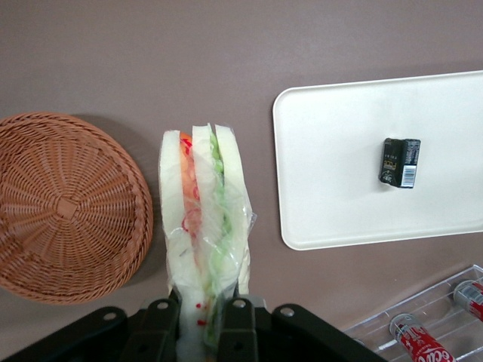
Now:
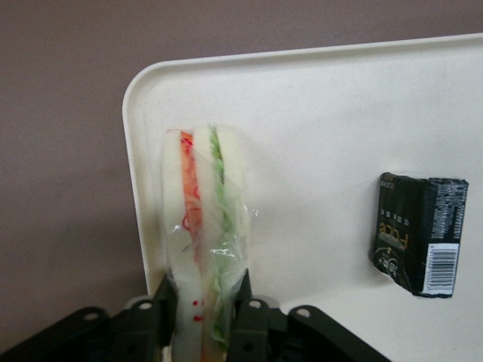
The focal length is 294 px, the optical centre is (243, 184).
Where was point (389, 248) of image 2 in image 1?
[388, 170]
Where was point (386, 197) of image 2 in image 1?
[388, 148]
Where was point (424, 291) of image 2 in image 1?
[401, 185]
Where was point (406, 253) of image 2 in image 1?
[395, 171]
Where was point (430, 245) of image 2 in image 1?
[404, 166]
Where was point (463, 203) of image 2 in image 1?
[418, 149]
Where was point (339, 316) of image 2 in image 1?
[363, 206]
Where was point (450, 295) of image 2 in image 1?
[412, 187]
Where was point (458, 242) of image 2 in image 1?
[416, 165]
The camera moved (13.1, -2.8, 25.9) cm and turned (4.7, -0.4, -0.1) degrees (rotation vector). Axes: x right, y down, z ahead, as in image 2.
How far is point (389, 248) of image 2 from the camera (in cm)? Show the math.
Same point in image 1: (388, 170)
Lens distortion: small
Without the rotation = (388, 170) rotated by (-4.7, 0.4, 0.1) degrees = (390, 194)
Disparity in y = 194 - 248 = -54 px
Pixels from centre = 194 - 184 = 10 px
Depth = (focal length · move down - pixels from centre · move ahead) / disparity = (294 · (-2.8) - 10 · 25.9) / (-54) = (-823.2 - 259) / (-54) = -1082.2 / (-54) = 20.0 cm
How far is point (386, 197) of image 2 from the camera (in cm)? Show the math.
Same point in image 1: (388, 148)
Lens distortion: small
Without the rotation = (388, 148) rotated by (-4.7, 0.4, 0.1) degrees = (390, 172)
Disparity in y = 172 - 197 = -25 px
Pixels from centre = 172 - 184 = -12 px
Depth = (focal length · move down - pixels from centre · move ahead) / disparity = (294 · (-2.8) - (-12) · 25.9) / (-25) = (-823.2 - (-310.8)) / (-25) = -512.4 / (-25) = 20.5 cm
